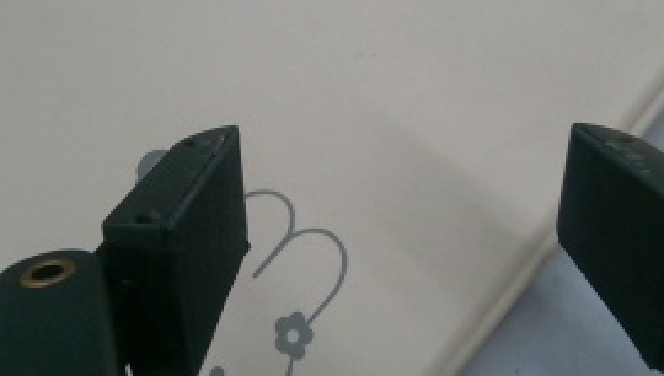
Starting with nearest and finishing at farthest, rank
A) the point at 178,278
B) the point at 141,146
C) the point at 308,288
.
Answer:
the point at 178,278
the point at 308,288
the point at 141,146

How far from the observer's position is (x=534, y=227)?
0.133 metres

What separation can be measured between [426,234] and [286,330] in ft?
0.149

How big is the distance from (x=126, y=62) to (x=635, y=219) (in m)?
0.197

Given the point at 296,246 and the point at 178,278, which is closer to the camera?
the point at 178,278

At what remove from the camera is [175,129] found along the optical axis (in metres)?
0.192

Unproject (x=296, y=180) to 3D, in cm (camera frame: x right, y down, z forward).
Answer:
(-1.1, -0.2, 16.5)

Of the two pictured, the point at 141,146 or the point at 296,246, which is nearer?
the point at 296,246

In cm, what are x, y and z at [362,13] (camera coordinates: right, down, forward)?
(1.1, -6.1, 18.5)

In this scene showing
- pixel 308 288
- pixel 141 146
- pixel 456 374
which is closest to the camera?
pixel 456 374

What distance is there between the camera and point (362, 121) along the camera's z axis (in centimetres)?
16.5

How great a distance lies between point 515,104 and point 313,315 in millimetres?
82

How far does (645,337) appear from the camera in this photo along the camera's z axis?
78 mm

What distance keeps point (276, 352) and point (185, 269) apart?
7.5cm

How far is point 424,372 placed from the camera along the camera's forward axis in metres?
0.128

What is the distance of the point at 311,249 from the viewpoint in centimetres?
15.3

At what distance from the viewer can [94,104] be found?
0.700ft

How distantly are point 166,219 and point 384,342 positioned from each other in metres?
0.079

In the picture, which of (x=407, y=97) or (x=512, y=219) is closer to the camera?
(x=512, y=219)

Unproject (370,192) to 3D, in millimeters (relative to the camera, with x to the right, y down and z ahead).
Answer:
(11, 1, 154)

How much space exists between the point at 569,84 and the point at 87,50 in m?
0.192

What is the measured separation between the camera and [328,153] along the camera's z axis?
6.48 inches

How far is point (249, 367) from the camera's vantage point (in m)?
0.144
